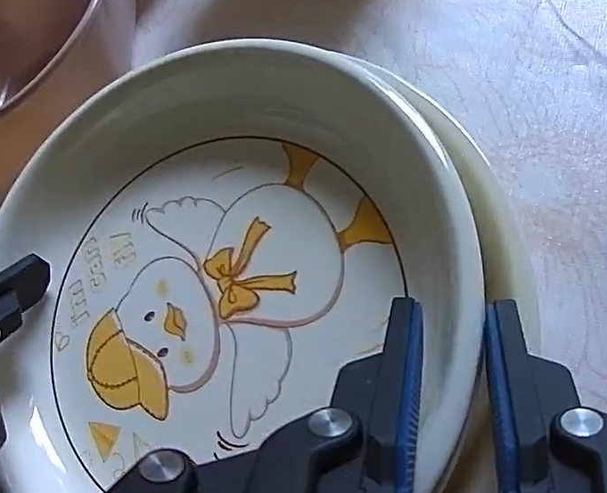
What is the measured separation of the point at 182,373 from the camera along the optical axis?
0.166 metres

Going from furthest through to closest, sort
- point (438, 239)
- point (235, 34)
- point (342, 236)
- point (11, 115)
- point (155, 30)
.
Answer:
point (155, 30), point (235, 34), point (11, 115), point (342, 236), point (438, 239)

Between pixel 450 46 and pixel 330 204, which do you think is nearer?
pixel 330 204

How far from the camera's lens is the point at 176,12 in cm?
27.0

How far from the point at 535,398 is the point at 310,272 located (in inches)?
3.51

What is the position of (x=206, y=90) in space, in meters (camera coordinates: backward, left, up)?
(-0.183, 0.035, 0.052)

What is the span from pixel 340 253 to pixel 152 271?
0.219 ft

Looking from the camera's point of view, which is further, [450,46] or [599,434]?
[450,46]

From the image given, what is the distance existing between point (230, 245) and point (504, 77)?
116 millimetres

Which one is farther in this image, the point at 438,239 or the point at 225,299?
the point at 225,299

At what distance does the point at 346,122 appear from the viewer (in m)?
0.160

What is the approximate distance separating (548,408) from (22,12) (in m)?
0.340

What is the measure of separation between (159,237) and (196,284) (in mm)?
24

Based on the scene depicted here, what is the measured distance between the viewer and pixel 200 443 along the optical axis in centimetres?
15.5

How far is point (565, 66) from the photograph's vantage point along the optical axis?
17.9 cm

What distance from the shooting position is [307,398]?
149mm

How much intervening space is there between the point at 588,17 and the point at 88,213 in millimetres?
211

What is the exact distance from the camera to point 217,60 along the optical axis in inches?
6.91

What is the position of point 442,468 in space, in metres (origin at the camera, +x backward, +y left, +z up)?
(-0.100, -0.025, -0.045)

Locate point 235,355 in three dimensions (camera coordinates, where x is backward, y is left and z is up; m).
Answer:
(-0.161, 0.021, -0.032)

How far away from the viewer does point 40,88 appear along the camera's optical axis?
186 mm

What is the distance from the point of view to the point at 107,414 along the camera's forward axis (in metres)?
0.169

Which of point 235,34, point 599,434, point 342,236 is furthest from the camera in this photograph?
point 235,34
